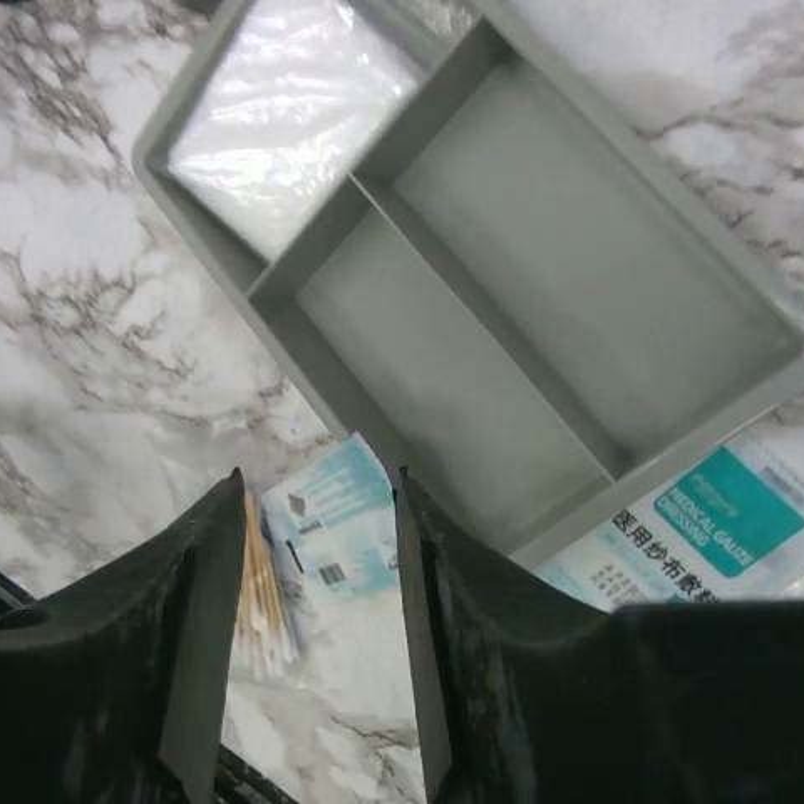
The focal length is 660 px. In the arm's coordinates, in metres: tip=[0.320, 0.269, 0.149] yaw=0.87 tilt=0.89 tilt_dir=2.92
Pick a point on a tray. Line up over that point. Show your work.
Tray: at (511, 302)
Where the gripper would land: (492, 421)
Offset right in the picture ≈ 0.007 m
Offset up in the picture ≈ 0.045 m
Picture right, in the arm's axes = (cos(yaw), sin(yaw)) = (cos(0.87), sin(0.87)) = (0.645, 0.764)
Picture up, in the arm's axes = (-sin(yaw), cos(yaw)) = (-0.764, 0.645)
Move = offset right × picture right + offset up × picture up = 0.007 × (0.645, 0.764) + 0.045 × (-0.764, 0.645) = (-0.030, 0.034) m
New position = tip + move = (0.320, 0.269) + (-0.030, 0.034) = (0.290, 0.303) m
Distance to move = √((-0.030)² + 0.034²) = 0.045 m
Lined up before moving (within 0.02 m)? 0.045 ≥ 0.02, so no
